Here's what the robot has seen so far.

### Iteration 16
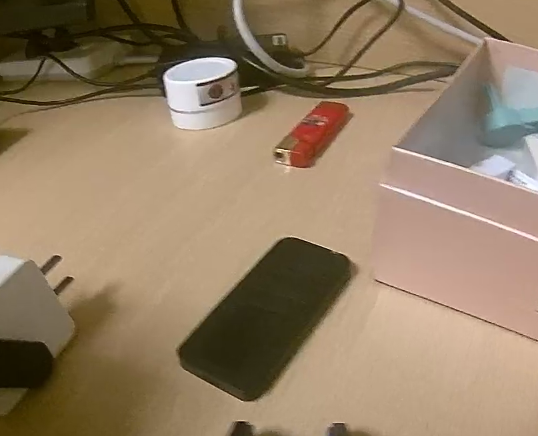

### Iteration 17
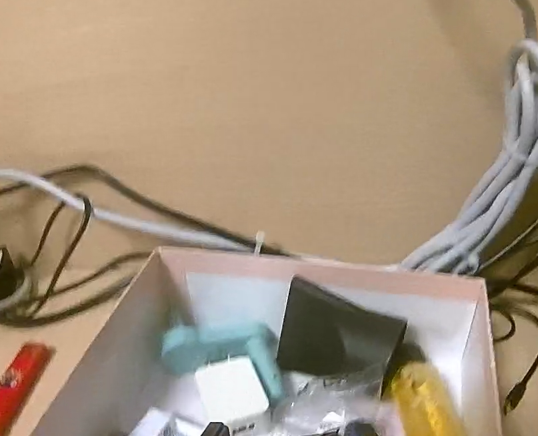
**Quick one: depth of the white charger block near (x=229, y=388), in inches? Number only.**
10.1

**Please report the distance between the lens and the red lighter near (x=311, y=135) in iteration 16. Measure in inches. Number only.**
12.7

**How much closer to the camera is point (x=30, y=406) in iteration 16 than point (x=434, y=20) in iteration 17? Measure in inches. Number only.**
3.5

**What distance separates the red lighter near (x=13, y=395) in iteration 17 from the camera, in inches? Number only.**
10.8

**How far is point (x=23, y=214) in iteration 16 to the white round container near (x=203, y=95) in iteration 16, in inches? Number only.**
5.8

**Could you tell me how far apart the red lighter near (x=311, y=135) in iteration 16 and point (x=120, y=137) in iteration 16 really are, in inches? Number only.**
5.9

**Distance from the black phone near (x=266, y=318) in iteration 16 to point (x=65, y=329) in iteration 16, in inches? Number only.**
3.5

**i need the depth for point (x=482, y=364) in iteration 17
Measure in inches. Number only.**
8.5

